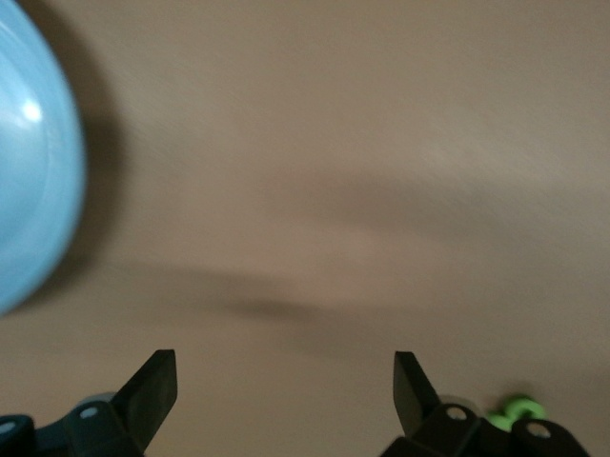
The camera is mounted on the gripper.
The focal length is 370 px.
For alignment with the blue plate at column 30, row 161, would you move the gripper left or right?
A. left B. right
A

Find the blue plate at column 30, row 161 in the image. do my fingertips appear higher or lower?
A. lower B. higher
A

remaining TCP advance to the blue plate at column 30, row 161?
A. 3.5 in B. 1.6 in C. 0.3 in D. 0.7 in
B

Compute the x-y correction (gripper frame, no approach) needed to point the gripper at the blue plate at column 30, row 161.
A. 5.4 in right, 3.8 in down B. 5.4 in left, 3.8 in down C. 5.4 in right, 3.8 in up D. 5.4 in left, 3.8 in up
D

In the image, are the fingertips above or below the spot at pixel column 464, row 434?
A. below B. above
B

